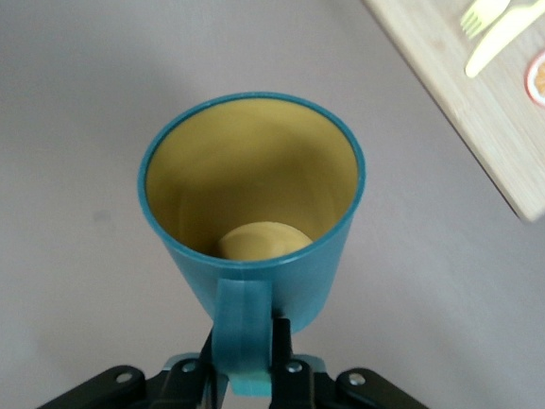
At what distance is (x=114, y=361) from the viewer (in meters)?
0.431

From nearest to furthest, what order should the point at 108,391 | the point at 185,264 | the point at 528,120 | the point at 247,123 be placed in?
the point at 108,391 → the point at 185,264 → the point at 247,123 → the point at 528,120

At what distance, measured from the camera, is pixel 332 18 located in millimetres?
374

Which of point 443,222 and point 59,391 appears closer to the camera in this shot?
point 443,222

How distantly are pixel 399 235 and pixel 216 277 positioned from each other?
1.070 ft

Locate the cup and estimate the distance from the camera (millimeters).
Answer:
(250,197), 194 millimeters

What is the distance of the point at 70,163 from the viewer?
397mm

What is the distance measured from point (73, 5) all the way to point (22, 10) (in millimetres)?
52

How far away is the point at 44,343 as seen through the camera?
0.428 meters

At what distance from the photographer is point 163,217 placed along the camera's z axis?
0.480 ft

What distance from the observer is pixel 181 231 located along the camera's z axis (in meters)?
0.169

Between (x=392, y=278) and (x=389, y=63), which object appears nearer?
(x=389, y=63)

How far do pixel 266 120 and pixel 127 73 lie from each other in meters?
0.290

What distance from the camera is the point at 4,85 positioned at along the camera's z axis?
0.385 meters

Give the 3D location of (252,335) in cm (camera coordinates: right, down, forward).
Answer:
(-0.6, 4.2, 11.5)

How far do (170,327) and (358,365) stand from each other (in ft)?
0.747

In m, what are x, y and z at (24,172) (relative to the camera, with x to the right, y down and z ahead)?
(-0.271, -0.035, 0.399)

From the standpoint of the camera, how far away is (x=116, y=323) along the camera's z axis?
42.4cm
